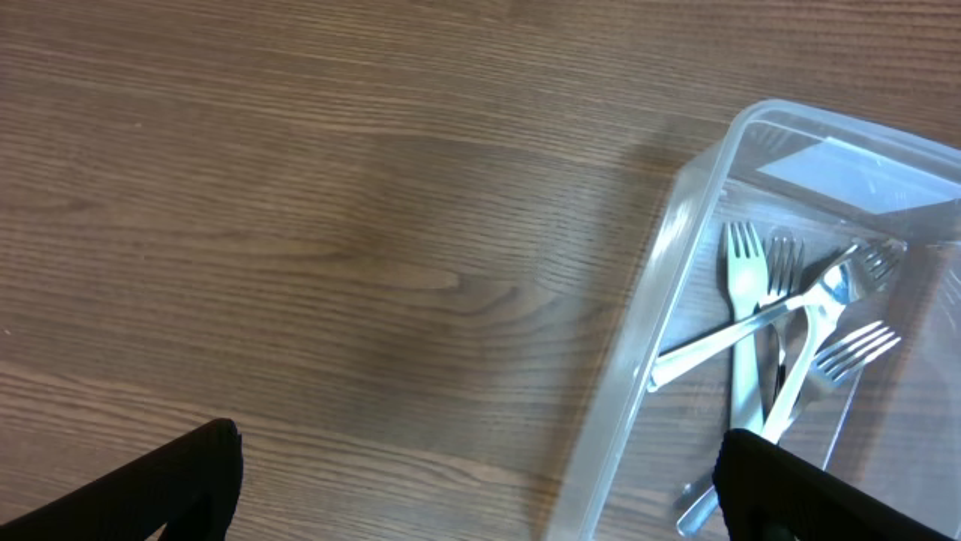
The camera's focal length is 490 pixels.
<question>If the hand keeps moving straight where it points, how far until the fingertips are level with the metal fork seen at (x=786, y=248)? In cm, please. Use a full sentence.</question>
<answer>The forward distance from the fingertips along the gripper's axis to the metal fork seen at (x=786, y=248) is 22.9 cm.</answer>
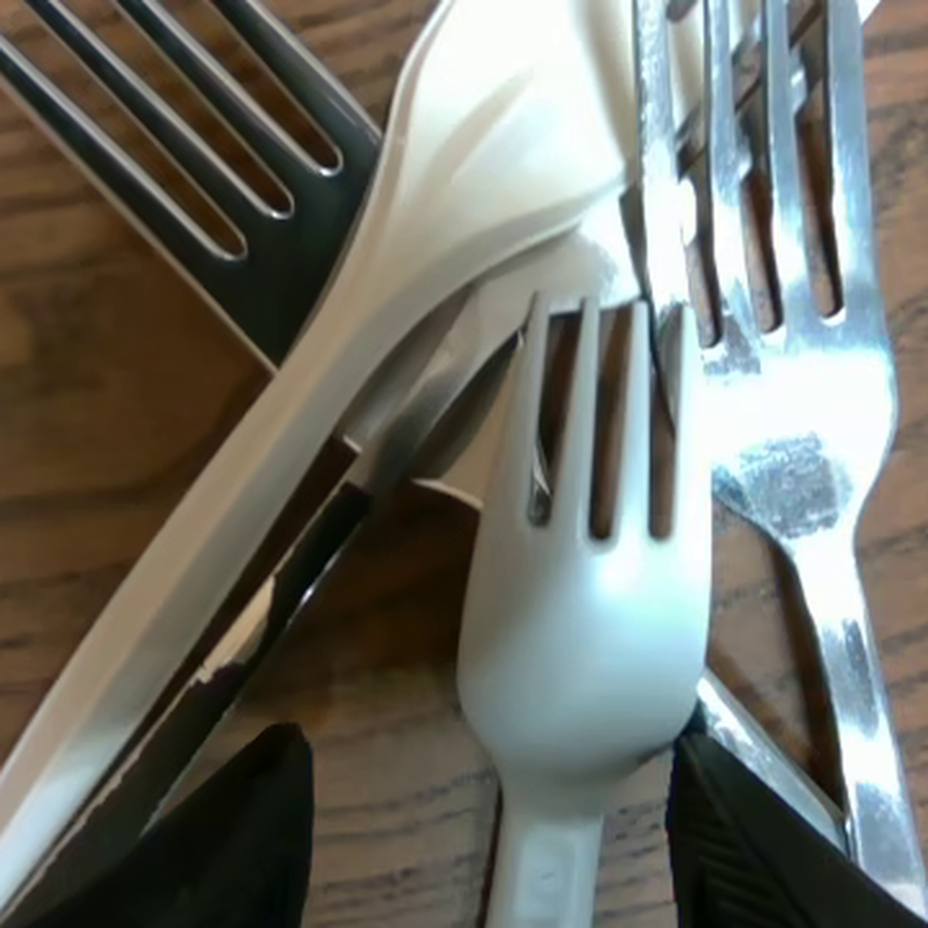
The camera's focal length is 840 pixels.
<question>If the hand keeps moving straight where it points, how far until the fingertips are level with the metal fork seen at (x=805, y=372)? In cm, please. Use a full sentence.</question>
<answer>The forward distance from the fingertips along the gripper's axis to the metal fork seen at (x=805, y=372) is 1.4 cm.</answer>
